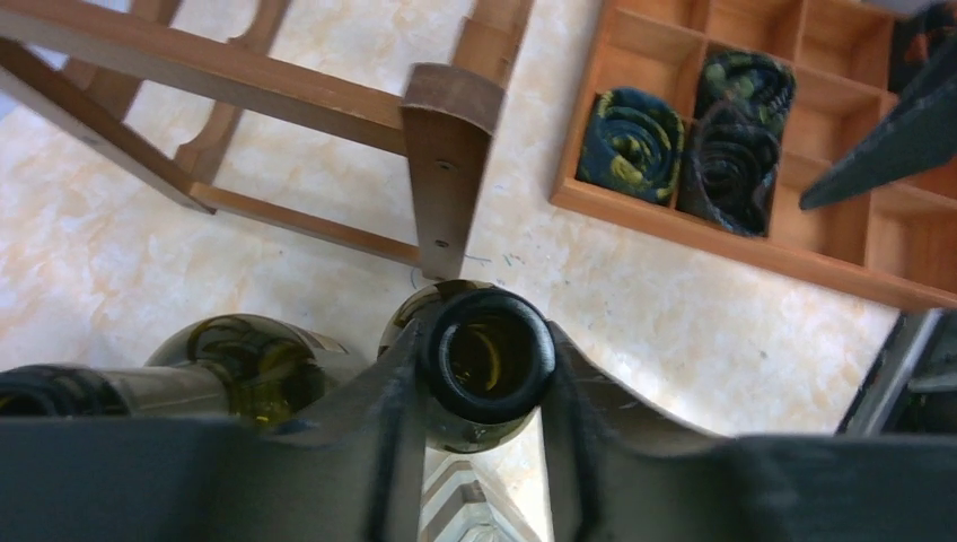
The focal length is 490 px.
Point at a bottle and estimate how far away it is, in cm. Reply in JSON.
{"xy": [486, 352], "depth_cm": 12.0}
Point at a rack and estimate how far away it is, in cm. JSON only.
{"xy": [868, 247], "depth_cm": 39.5}
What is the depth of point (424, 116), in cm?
14.3
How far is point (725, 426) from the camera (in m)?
0.403
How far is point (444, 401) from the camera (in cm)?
10.6
